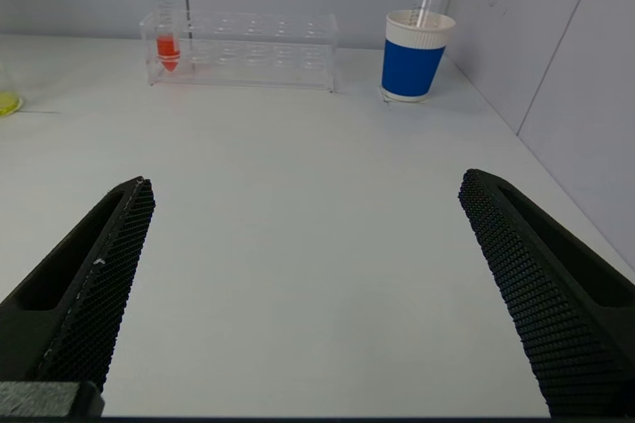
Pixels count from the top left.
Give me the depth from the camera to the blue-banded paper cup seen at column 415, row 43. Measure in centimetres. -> 45.2 cm.
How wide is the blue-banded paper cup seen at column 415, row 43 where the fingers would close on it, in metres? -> Close to 0.063 m.
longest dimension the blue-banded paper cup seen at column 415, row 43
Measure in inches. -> I make the blue-banded paper cup seen at column 415, row 43 about 3.5 in.
